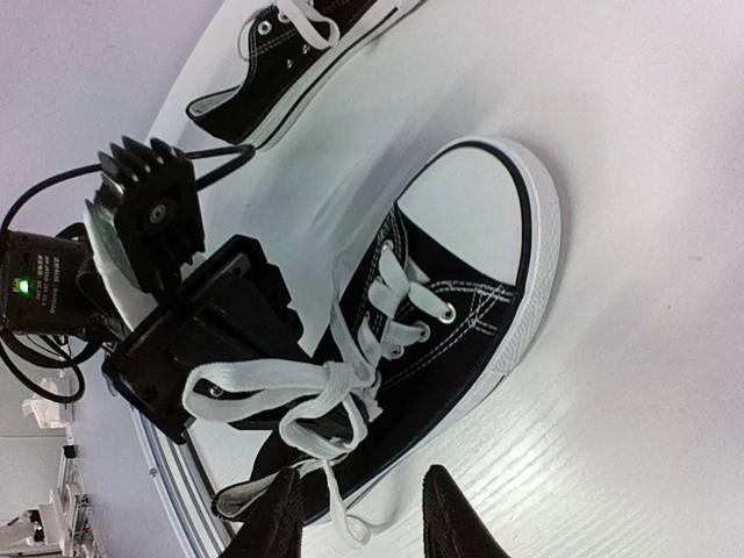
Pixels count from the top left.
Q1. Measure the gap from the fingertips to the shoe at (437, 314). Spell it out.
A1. Eighty-five millimetres.

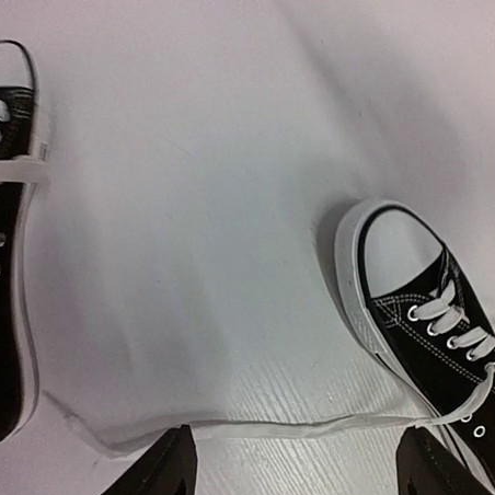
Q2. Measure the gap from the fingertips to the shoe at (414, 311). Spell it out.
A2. One hundred thirty-seven millimetres.

